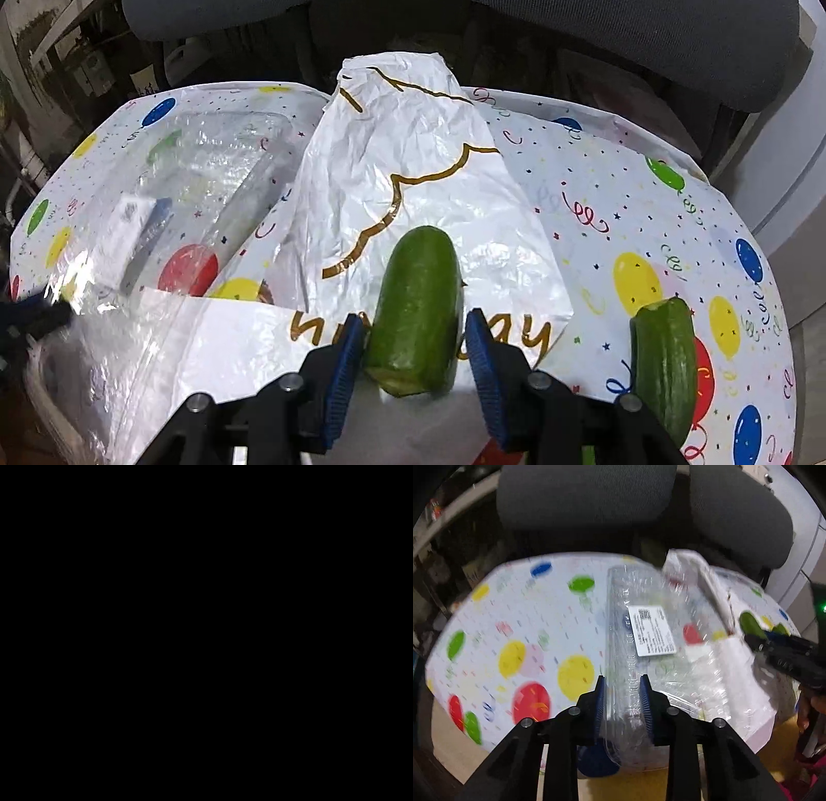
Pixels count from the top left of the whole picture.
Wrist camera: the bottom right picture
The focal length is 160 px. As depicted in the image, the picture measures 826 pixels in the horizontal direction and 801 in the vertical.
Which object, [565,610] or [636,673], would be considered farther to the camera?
[565,610]

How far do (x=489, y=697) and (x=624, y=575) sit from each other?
26.2 cm

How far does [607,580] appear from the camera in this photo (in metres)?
0.24

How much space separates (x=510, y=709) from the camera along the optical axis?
0.389ft

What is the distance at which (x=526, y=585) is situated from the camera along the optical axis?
9.17 inches

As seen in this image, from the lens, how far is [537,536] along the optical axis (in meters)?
0.28

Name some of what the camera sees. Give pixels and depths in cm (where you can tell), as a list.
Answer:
- clear plastic pack [640,646]
- desk [515,625]: 17.8 cm

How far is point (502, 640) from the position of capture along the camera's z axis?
161 millimetres

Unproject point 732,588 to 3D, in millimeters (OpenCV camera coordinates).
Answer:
(263, -125, 295)

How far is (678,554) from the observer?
0.26 metres

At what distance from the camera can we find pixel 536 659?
0.15 metres

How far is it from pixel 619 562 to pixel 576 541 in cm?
13.9

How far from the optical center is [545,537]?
29.3 cm

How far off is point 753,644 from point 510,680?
30.7 cm

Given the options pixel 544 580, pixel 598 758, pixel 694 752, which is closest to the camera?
pixel 694 752

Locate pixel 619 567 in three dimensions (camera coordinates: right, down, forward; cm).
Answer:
(-0.4, -13.3, 26.8)

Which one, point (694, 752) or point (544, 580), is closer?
point (694, 752)

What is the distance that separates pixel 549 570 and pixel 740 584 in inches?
18.92
